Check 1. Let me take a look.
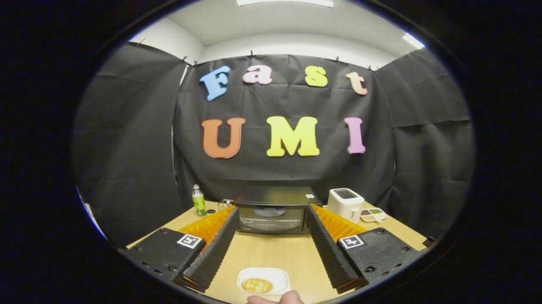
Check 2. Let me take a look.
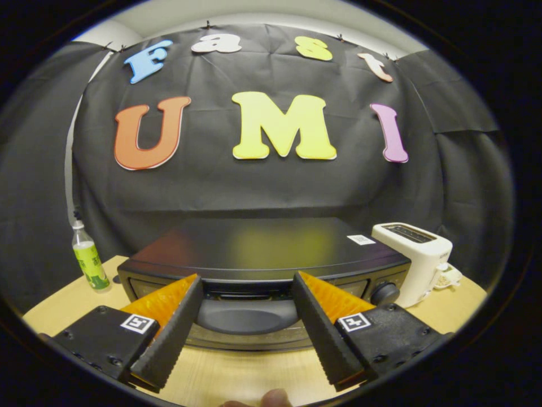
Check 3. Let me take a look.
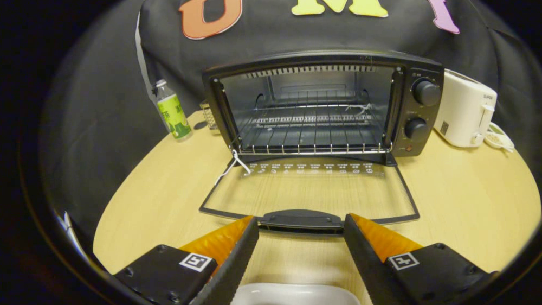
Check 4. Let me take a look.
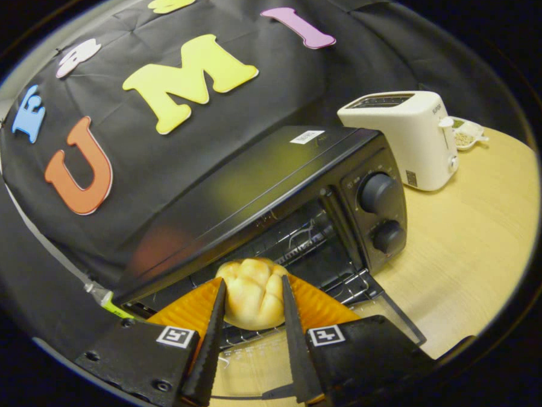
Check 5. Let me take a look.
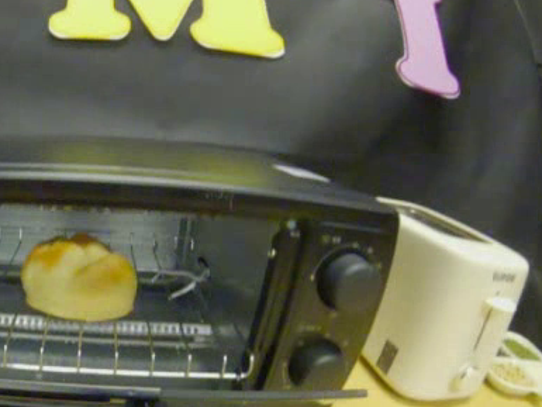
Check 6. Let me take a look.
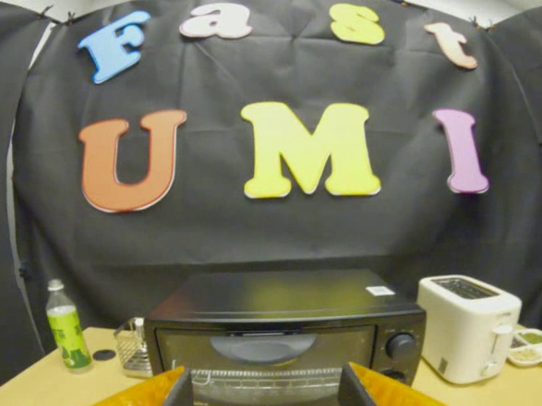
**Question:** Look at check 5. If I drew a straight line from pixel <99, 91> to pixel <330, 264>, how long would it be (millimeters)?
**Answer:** 440mm

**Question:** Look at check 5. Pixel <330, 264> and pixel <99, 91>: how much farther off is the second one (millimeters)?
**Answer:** 303mm

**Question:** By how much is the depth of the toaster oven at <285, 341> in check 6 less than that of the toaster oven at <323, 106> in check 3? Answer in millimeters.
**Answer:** 101mm

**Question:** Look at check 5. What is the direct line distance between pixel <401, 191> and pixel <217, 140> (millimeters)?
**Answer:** 356mm

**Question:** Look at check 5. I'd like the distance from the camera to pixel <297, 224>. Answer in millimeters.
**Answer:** 244mm

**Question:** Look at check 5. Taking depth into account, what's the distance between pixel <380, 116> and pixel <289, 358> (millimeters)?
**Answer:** 588mm

